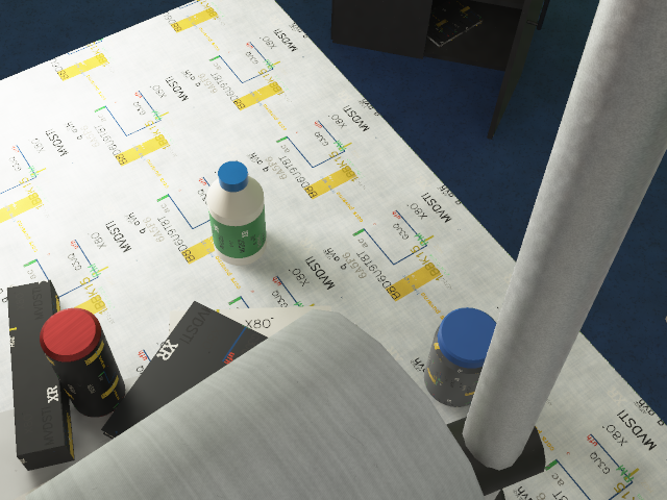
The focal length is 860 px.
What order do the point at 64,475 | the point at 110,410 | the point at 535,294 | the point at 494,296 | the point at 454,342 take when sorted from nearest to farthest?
the point at 64,475 → the point at 535,294 → the point at 454,342 → the point at 110,410 → the point at 494,296

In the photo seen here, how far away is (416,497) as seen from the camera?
0.254 m

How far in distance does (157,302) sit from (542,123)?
1619 mm

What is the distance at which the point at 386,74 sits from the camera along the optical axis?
238.9cm

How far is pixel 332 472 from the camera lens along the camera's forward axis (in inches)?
9.78

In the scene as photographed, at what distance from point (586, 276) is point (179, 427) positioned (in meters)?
0.253

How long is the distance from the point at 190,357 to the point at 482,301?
31.9cm

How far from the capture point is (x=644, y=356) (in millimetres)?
1940

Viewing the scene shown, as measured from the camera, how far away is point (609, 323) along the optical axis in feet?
6.508

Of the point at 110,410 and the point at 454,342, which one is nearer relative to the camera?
the point at 454,342

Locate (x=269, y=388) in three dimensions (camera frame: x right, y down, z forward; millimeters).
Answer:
(-20, 43, 268)

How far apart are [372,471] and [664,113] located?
0.196m

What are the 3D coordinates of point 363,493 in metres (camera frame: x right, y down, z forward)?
(0.009, 0.070, 0.250)

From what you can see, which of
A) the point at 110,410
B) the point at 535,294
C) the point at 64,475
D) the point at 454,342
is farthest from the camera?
the point at 110,410

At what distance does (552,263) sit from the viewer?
439 millimetres

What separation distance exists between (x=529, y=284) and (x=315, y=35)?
210.0 centimetres

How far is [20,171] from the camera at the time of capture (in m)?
1.018

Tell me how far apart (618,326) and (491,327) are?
4.207ft

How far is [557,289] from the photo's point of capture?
0.452 m

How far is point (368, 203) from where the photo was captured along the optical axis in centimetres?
100.9

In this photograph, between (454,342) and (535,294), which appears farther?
(454,342)

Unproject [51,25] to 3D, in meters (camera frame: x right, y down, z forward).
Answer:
(-0.799, -0.637, 2.451)

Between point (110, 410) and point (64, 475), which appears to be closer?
point (64, 475)
